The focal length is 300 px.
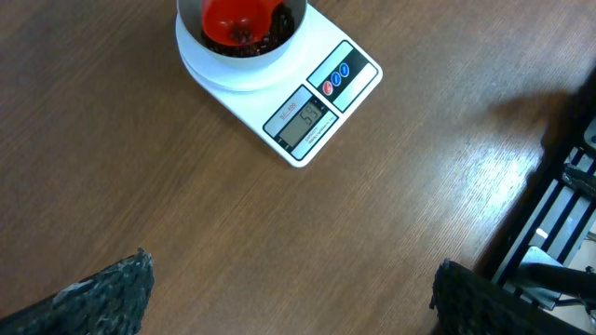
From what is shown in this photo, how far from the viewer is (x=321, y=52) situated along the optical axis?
0.34m

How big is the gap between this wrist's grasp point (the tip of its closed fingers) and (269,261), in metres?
0.24

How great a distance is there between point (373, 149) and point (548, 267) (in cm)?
20.8

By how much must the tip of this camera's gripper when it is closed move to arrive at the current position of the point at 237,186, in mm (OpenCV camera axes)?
(-66, -13, 240)

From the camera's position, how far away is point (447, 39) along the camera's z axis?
14.77 inches

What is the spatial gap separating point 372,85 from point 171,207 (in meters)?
0.26

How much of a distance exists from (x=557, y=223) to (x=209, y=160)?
1.284ft

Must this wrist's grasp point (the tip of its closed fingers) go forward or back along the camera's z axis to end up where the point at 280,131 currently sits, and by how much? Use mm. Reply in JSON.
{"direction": "forward", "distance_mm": 231}

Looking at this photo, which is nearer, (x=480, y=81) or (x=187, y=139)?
(x=187, y=139)

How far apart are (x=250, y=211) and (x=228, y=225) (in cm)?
2.8

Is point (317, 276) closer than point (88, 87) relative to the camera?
Yes

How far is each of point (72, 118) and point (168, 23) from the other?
0.513 feet

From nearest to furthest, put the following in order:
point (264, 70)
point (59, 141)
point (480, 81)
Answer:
point (264, 70), point (59, 141), point (480, 81)

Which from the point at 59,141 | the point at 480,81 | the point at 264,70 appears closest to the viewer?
the point at 264,70

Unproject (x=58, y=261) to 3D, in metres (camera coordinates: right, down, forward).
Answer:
(-0.253, 0.099, 0.315)

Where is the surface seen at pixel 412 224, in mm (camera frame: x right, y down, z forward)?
(127, 63, 338)

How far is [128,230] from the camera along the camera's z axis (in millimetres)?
323

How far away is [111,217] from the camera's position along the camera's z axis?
32.4 centimetres

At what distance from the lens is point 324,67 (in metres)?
0.34

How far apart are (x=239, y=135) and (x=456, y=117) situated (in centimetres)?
25.8

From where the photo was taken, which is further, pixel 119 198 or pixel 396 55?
pixel 396 55

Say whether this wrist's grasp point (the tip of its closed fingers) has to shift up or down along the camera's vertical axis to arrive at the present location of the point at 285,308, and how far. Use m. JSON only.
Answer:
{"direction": "down", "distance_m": 0.114}

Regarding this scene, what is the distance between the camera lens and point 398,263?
1.084ft

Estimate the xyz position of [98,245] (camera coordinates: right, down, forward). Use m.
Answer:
(-0.213, 0.082, 0.319)

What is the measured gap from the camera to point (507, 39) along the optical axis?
37.9 cm

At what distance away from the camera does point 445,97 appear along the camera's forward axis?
0.36 meters

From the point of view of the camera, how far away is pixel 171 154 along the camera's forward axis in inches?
13.30
